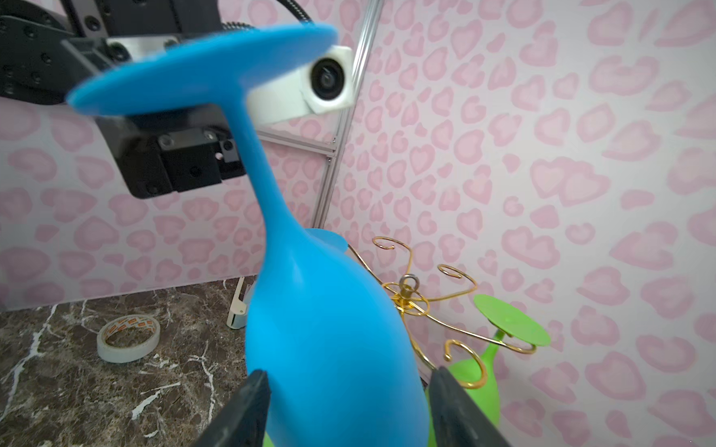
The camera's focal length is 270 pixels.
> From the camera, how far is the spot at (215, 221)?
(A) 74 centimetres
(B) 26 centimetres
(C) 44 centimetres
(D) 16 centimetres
(A)
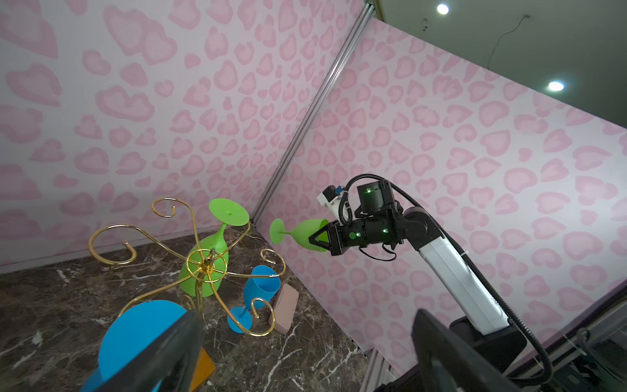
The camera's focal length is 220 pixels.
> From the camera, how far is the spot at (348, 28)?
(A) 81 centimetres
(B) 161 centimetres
(A)
